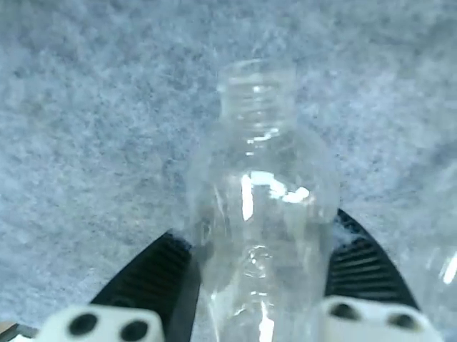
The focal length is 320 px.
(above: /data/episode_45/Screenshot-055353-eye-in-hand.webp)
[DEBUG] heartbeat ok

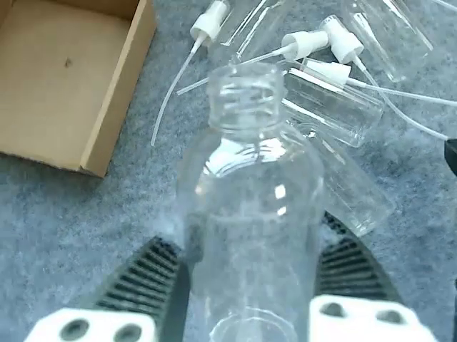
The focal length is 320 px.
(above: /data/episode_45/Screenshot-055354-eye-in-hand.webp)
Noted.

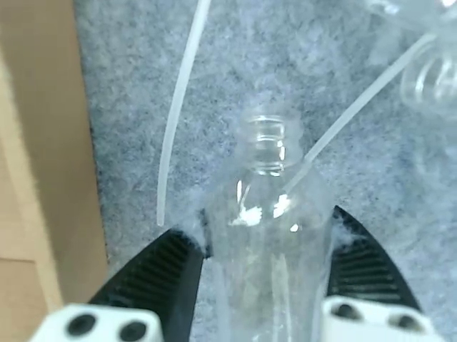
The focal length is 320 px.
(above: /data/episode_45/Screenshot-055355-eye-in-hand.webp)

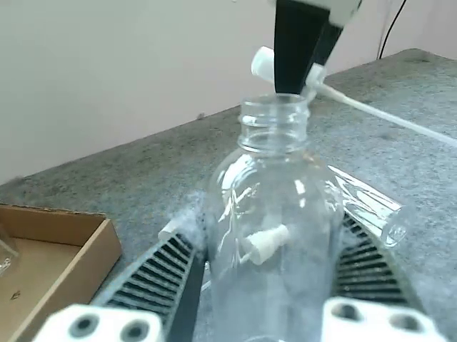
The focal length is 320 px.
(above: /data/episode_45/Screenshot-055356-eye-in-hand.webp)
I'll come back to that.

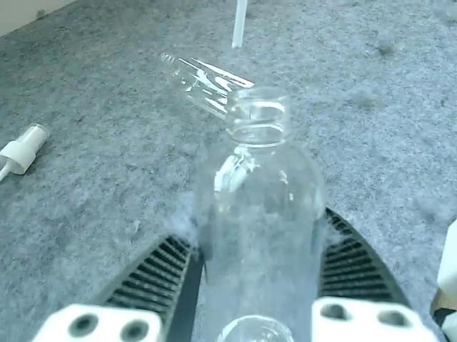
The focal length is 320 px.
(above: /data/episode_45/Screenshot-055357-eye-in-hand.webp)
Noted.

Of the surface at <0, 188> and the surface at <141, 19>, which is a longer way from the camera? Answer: the surface at <141, 19>
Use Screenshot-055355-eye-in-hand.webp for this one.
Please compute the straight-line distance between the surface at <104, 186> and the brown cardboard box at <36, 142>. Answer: 0.051 m
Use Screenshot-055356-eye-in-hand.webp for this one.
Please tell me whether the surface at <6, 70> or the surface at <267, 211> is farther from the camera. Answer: the surface at <6, 70>
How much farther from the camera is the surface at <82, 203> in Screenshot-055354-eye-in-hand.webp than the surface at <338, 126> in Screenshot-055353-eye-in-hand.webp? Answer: 0.181 m
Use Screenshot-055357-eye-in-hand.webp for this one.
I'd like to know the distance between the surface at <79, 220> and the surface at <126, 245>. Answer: 0.042 m
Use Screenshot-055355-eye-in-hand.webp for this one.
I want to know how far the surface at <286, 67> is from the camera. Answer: 0.105 m
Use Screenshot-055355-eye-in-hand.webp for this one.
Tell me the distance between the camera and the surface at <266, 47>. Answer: 0.102 m
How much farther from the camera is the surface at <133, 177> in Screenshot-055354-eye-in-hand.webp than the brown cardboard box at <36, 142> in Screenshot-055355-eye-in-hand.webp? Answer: 0.200 m
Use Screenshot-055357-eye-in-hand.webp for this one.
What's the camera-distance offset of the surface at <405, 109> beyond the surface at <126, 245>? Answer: 0.056 m
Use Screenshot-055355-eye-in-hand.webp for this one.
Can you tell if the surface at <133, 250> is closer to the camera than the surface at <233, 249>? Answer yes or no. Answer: no
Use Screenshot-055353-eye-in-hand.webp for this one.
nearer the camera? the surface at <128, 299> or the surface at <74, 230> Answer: the surface at <128, 299>
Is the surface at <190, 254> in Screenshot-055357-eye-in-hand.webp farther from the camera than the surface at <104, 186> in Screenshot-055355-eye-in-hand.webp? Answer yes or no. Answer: no
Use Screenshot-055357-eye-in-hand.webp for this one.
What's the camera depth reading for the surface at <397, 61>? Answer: 0.311 m
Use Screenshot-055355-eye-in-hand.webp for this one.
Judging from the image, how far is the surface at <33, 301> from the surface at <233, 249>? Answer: 0.086 m
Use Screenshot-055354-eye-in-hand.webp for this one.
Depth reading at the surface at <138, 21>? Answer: 0.263 m
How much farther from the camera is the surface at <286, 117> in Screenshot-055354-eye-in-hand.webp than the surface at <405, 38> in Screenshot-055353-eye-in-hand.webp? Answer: 0.201 m
